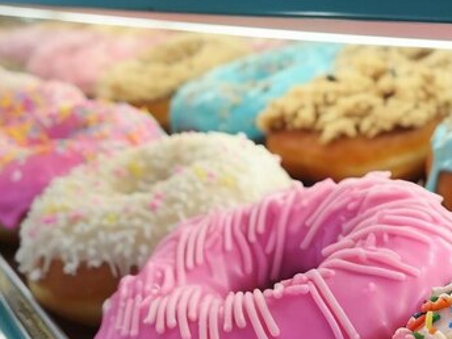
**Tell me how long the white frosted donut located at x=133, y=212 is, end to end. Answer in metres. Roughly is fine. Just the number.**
0.09

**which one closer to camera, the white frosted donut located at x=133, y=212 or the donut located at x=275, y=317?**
donut

